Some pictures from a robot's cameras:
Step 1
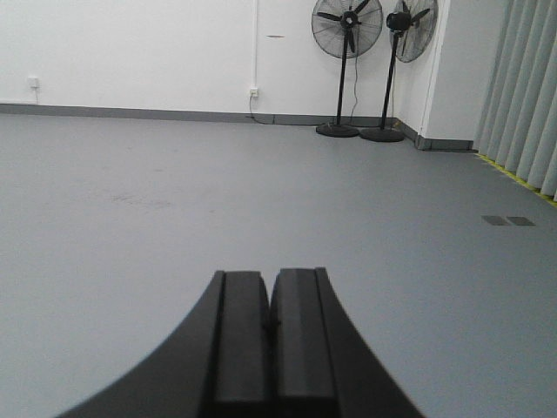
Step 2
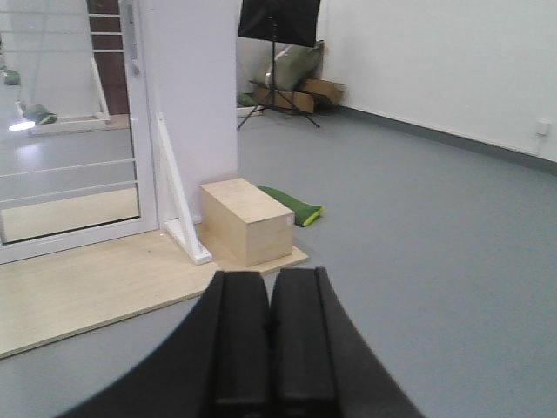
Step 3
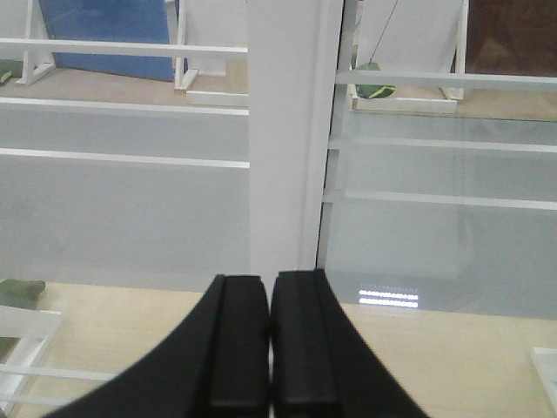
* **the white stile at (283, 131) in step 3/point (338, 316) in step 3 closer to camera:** Point (338, 316) in step 3.
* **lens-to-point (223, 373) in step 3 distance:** 0.08 meters.
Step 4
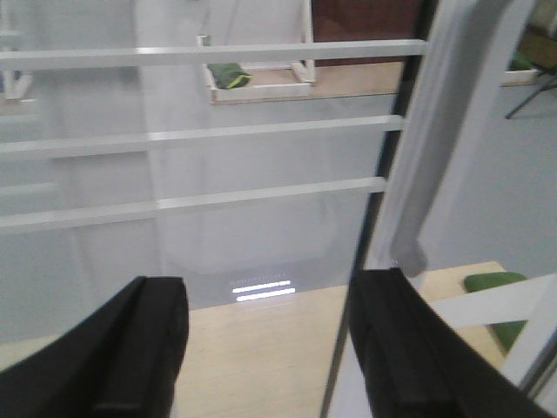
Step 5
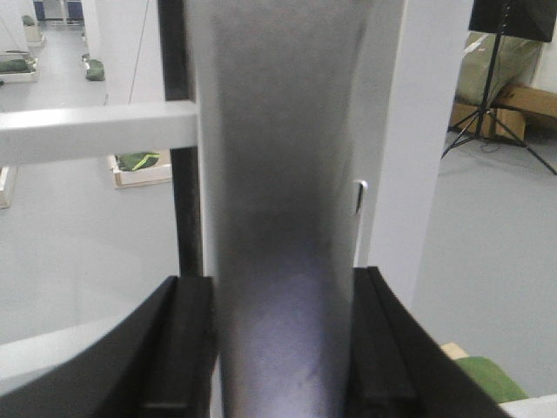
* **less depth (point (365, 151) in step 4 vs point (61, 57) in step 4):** Point (61, 57) in step 4.
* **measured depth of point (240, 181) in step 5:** 0.08 meters.
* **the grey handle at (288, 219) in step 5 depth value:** 0.09 meters.
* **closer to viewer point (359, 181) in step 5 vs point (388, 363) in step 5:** Point (388, 363) in step 5.
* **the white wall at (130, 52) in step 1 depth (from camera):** 3.82 meters.
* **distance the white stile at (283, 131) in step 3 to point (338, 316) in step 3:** 0.32 meters.
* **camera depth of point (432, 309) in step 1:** 1.56 meters.
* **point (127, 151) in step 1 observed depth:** 3.10 meters.
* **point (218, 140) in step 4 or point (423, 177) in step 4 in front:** Point (218, 140) in step 4.
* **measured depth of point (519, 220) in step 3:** 0.46 meters.
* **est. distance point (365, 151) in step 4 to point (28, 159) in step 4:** 0.27 meters.
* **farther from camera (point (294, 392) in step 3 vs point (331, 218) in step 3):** Point (331, 218) in step 3.
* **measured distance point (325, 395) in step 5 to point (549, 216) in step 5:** 2.37 meters.
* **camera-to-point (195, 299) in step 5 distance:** 0.10 meters.
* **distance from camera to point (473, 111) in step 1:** 3.24 meters.
